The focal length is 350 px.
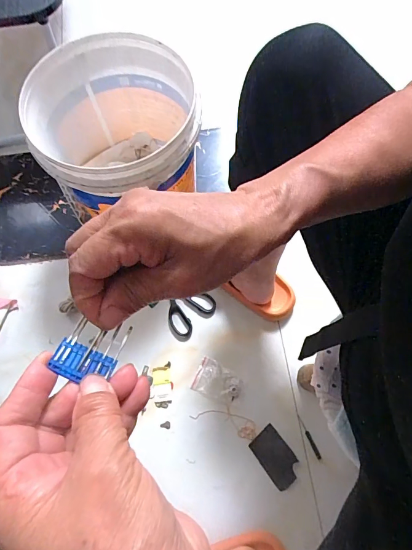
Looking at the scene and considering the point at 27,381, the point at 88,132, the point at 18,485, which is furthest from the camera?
the point at 88,132

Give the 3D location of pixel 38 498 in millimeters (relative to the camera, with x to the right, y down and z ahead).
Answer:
(-66, 88, 137)

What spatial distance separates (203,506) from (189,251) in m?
0.531

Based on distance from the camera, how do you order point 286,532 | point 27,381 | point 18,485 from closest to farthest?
1. point 18,485
2. point 27,381
3. point 286,532

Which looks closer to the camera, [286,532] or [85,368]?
[85,368]

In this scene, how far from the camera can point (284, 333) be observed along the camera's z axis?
2.123ft

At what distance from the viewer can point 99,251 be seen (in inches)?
6.69

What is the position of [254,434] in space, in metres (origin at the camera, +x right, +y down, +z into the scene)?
(0.083, 0.271, 0.594)

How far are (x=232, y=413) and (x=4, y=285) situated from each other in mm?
512

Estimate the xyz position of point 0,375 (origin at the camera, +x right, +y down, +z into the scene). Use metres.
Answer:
(-0.375, 0.184, 0.635)

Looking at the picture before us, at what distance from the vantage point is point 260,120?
377 millimetres

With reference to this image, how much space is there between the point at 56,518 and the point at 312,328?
0.564 meters

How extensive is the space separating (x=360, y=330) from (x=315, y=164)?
171 millimetres

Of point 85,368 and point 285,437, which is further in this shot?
point 285,437

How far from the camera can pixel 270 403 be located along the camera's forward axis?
606 millimetres

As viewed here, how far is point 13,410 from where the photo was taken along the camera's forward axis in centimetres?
15.9

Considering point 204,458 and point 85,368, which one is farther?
point 204,458

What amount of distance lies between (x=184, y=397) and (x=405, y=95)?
1.750ft

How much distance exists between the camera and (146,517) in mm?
131

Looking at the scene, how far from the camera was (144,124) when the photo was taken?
0.731 metres

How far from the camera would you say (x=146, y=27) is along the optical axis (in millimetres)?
557

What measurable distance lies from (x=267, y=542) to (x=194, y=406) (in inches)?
8.80

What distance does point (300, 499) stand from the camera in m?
0.550
